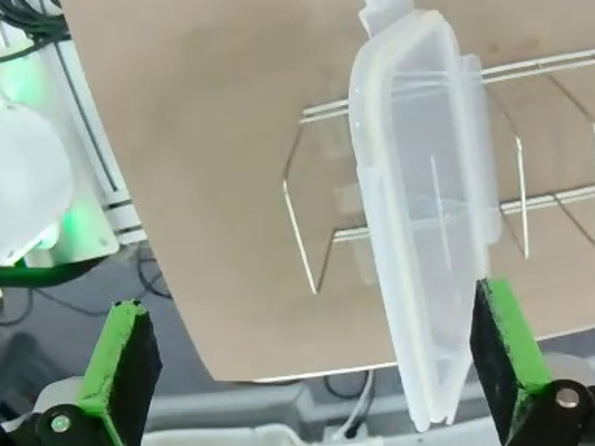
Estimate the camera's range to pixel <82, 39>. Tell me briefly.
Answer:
The depth of pixel <82, 39> is 0.359 m.
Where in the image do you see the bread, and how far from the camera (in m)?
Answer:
No bread in view, so I can't say.
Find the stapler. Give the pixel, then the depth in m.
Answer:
This photo doesn't show any stapler.
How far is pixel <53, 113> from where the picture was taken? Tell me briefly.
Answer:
The distance from the camera to pixel <53, 113> is 0.545 m.
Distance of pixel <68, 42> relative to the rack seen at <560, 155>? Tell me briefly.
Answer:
Taking depth into account, the rack seen at <560, 155> and pixel <68, 42> are 0.454 m apart.
